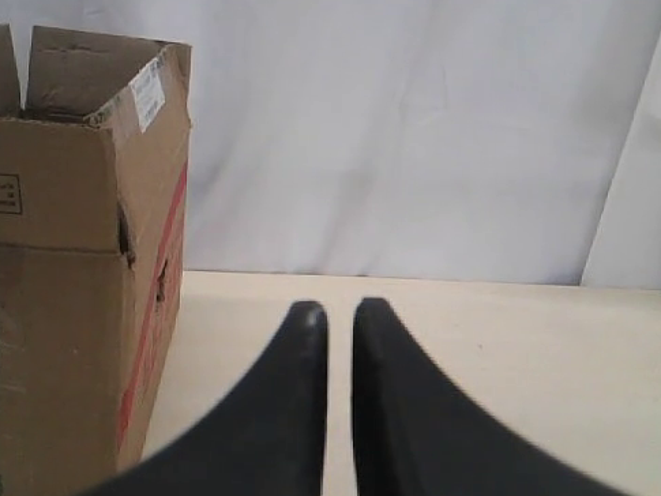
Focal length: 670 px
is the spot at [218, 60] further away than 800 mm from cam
no
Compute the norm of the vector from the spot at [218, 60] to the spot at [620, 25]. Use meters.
0.399 m
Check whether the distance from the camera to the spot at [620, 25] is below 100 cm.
yes
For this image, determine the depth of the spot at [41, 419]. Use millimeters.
348 mm
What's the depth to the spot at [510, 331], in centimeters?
65.9 cm
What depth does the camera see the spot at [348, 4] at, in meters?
0.627 m
